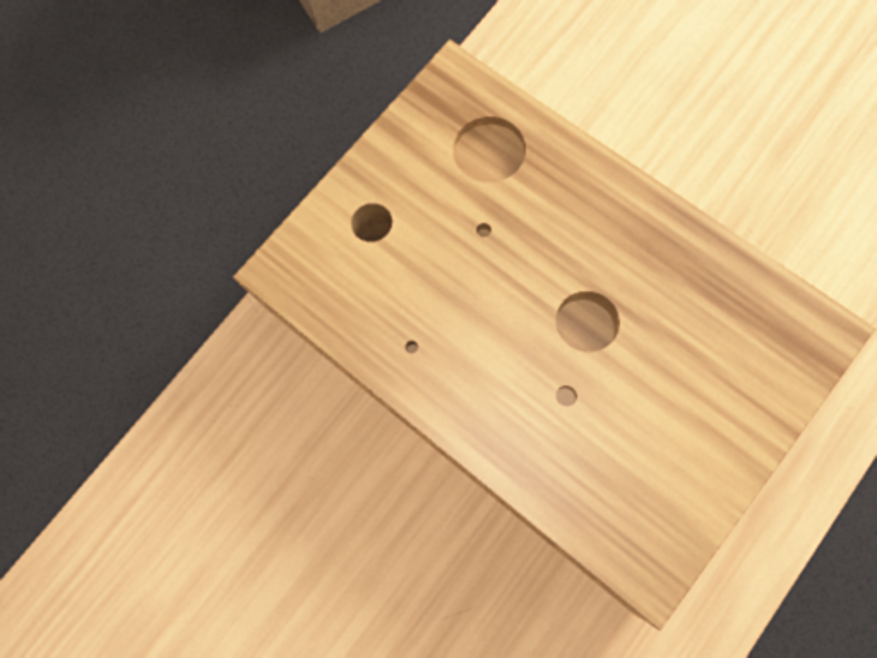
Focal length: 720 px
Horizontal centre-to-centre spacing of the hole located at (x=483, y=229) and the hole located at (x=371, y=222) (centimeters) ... 4.1
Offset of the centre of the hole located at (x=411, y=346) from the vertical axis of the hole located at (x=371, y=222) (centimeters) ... 5.0
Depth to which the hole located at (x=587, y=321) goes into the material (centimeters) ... 1.1
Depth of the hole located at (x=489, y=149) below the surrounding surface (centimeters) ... 0.6
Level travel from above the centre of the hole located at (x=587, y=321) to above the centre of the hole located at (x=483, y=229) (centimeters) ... 5.0
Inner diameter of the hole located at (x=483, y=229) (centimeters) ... 0.6
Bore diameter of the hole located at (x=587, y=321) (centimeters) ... 2.2
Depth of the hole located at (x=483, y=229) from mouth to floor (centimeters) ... 0.6
